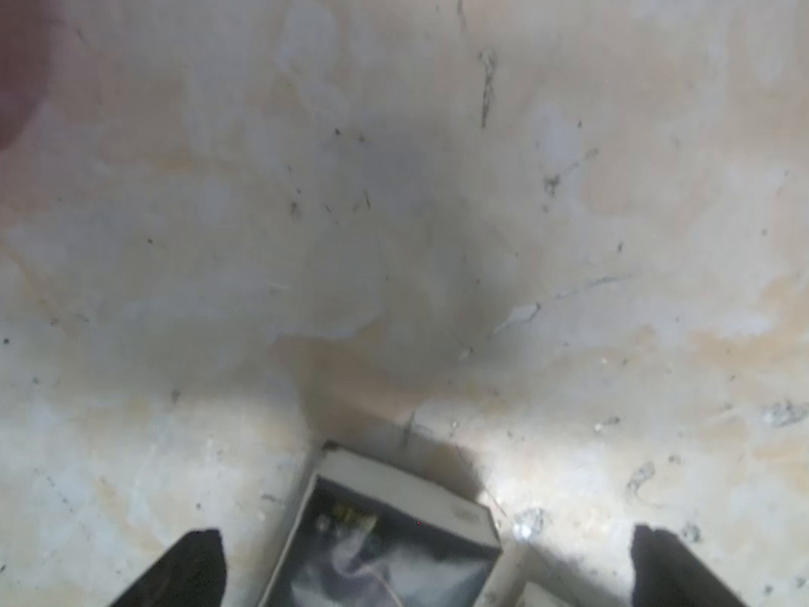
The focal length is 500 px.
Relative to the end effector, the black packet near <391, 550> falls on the left.
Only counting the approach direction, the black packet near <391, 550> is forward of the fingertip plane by 0.012 meters.
